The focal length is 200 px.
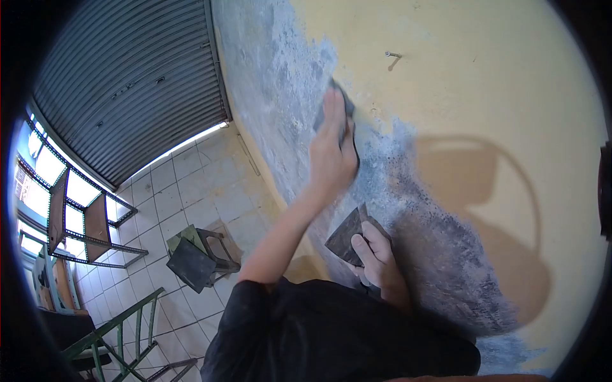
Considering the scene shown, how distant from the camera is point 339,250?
27.3 cm

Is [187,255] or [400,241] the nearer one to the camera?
[400,241]

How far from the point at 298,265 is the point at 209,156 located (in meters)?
1.29

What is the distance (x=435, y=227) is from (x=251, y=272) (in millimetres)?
313

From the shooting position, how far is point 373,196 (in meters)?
0.33

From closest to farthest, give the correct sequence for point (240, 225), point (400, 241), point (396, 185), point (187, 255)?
point (396, 185) → point (400, 241) → point (187, 255) → point (240, 225)

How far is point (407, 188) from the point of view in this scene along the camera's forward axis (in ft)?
0.80

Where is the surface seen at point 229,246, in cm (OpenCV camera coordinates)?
(-65.1, 42.6, 137.5)

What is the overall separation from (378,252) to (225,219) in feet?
4.77

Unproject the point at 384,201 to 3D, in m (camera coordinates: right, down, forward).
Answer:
(0.115, 0.017, 0.306)

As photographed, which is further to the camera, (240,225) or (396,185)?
(240,225)

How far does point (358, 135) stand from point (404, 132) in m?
0.09

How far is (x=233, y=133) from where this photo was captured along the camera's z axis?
180.2cm

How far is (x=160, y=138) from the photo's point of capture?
54.70 inches

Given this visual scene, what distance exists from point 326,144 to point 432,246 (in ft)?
0.70

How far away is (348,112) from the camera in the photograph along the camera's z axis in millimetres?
274

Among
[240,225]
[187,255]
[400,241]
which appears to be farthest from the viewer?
[240,225]

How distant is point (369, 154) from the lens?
28.5 centimetres

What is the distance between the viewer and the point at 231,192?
1571 mm

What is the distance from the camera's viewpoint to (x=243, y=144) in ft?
5.74

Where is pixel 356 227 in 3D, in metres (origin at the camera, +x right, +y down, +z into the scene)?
(0.064, 0.054, 0.287)

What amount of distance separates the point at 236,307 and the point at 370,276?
22.3 cm
